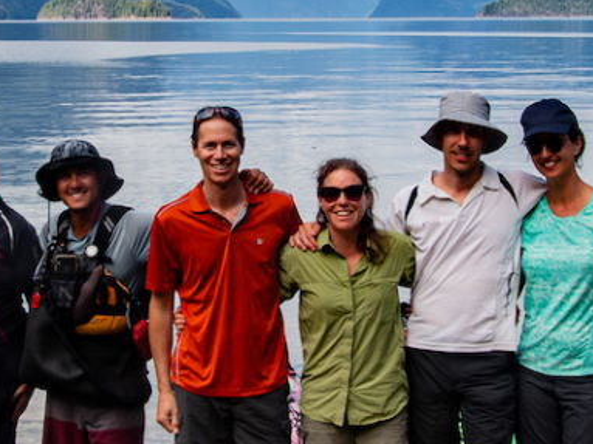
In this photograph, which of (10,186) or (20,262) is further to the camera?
(10,186)

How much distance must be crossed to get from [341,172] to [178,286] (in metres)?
1.08

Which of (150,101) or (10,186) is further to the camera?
(150,101)

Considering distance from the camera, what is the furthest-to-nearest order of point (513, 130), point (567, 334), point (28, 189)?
1. point (513, 130)
2. point (28, 189)
3. point (567, 334)

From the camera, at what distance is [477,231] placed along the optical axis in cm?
690

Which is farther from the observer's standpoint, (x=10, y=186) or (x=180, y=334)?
(x=10, y=186)

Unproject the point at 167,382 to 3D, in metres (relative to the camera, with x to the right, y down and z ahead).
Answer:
(-0.67, 0.86, 7.26)

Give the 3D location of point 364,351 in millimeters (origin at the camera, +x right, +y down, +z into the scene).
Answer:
(363, 674, 6997)

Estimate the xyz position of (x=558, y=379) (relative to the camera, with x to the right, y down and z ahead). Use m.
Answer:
(1.36, 0.82, 6.91)

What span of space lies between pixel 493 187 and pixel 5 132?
149ft

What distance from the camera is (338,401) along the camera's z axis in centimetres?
701

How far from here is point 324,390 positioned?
706cm

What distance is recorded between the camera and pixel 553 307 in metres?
6.89

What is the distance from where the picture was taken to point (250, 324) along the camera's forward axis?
699 cm

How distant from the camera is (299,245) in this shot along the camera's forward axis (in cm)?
698

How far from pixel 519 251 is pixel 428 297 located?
54cm

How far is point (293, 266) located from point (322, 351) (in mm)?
468

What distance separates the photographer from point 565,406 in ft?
22.8

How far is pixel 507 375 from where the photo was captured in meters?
6.99

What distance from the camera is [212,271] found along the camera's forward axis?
7004mm

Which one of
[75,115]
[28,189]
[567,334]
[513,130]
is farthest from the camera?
[75,115]

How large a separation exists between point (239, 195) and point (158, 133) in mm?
41742

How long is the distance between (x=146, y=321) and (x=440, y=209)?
69.3 inches
